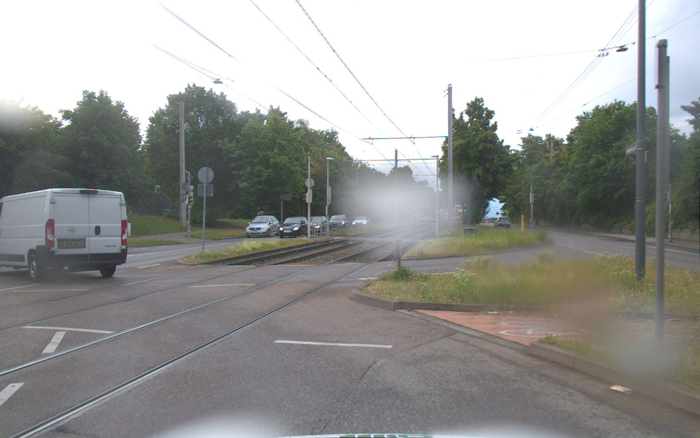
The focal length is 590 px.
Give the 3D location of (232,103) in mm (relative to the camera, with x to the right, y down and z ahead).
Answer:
(-12251, -10567, 58457)

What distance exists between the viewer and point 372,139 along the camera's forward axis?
151 ft

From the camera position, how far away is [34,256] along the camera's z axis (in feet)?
48.0

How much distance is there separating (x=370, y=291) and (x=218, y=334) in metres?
3.64

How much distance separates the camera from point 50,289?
13.3 meters

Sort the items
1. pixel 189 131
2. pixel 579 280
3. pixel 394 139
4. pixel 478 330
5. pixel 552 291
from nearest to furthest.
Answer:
1. pixel 478 330
2. pixel 552 291
3. pixel 579 280
4. pixel 394 139
5. pixel 189 131

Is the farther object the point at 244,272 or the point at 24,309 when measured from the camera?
the point at 244,272

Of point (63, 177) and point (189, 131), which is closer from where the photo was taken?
point (63, 177)

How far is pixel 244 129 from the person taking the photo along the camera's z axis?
5531cm

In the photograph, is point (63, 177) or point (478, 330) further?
point (63, 177)

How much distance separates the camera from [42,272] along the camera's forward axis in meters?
13.7

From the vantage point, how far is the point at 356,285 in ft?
44.1

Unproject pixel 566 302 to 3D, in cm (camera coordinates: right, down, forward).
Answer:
(334, 132, 935)

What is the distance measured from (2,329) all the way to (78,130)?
3609cm

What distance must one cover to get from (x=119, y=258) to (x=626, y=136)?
156 ft

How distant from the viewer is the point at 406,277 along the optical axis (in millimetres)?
12595

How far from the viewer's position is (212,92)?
189 ft

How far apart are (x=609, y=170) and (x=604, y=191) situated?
2.17 meters

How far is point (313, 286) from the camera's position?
13.5 m

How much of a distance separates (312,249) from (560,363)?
24648mm

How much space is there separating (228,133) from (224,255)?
118 ft

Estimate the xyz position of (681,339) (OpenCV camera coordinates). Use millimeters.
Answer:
(3230, 1170, 5841)

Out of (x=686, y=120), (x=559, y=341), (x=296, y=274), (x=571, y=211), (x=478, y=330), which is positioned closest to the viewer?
(x=559, y=341)
